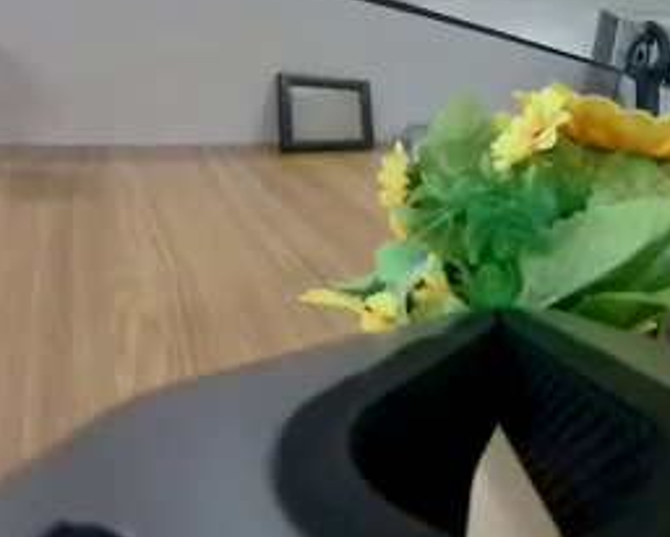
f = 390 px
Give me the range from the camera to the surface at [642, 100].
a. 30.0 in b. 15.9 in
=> a
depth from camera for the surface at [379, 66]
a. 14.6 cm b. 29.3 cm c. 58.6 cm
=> c
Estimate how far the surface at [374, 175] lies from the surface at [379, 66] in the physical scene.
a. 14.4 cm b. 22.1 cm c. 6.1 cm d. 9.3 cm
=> b
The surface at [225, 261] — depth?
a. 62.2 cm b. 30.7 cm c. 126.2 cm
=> b
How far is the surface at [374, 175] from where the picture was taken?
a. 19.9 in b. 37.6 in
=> a
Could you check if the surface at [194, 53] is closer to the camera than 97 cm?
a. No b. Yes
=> b
